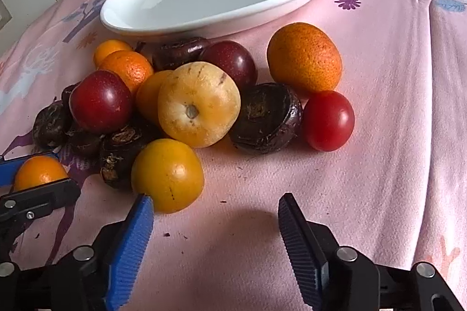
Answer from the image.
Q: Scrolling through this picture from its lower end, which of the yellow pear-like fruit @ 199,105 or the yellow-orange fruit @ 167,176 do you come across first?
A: the yellow-orange fruit
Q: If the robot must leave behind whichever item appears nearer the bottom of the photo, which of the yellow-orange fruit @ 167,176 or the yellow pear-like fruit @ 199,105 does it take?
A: the yellow pear-like fruit
